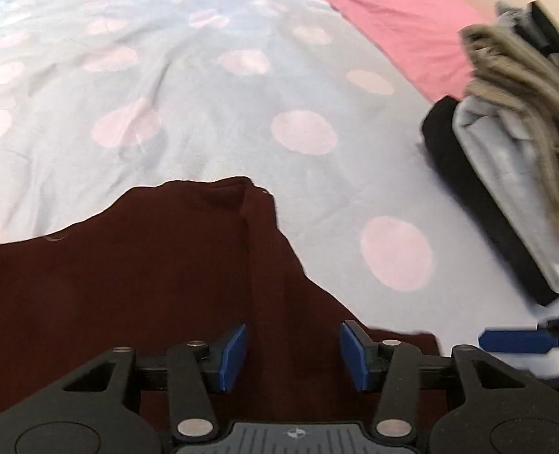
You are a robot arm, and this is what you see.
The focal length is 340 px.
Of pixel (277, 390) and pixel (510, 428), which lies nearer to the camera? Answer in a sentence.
In this photo, of pixel (277, 390) and pixel (510, 428), the one closer to the camera is pixel (510, 428).
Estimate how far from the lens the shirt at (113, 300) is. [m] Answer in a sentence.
The shirt at (113, 300) has a depth from the camera of 0.176 m.
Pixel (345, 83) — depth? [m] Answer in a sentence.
The distance from the camera to pixel (345, 83) is 0.403 m.
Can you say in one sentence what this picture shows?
It shows a dark brown cloth lying on a pale polka-dotted cover beside a pile of folded fabrics, with parts of a black and blue gripper along the bottom edge.
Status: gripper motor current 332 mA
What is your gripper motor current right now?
My gripper motor current is 332 mA.
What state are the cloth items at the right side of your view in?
Folded and stacked
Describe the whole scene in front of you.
A dark brown piece of fabric lies on a pale grey cover with pink polka dots, just in front of my black and blue gripper. On the right is a stack of folded cloth in black, grey and khaki or camouflage tones. Some plain pink fabric is visible at the top right.
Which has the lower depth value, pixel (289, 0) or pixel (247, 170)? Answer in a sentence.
For pixel (289, 0) versus pixel (247, 170), closer to the camera is pixel (247, 170).
